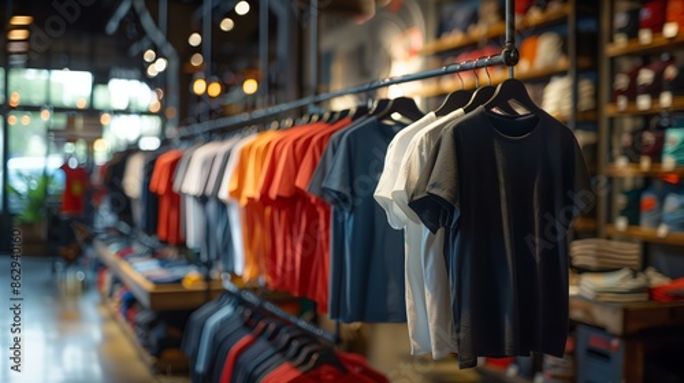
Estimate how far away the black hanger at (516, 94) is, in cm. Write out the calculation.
Edges: (489, 100), (541, 110)
Real span ~ 15.8 cm
Apparent span = sqrt((541 - 489)**2 + (110 - 100)**2) = 53 px
Focal length ~ 750 px
Distance = focal length * real span / apparent span = 750 * 15.8 / 53 = 223.6 cm
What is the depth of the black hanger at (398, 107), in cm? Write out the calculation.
Edges: (377, 114), (422, 116)
Real span ~ 16.5 cm
Apparent span = sqrt((422 - 377)**2 + (116 - 114)**2) = 45 px
Distance = focal length * real span / apparent span = 750 * 16.5 / 45 = 275.0 cm
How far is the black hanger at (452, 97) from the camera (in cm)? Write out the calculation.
Edges: (461, 75), (437, 117)
Real span ~ 15.3 cm
Apparent span = sqrt((461 - 437)**2 + (117 - 75)**2) = 48 px
Distance = focal length * real span / apparent span = 750 * 15.3 / 48 = 239.1 cm
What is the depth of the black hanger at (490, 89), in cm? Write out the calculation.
Edges: (462, 111), (529, 111)
Real span ~ 20.2 cm
Apparent span = 529 - 462 = 67 px
Distance = focal length * real span / apparent span = 750 * 20.2 / 67 = 226.1 cm
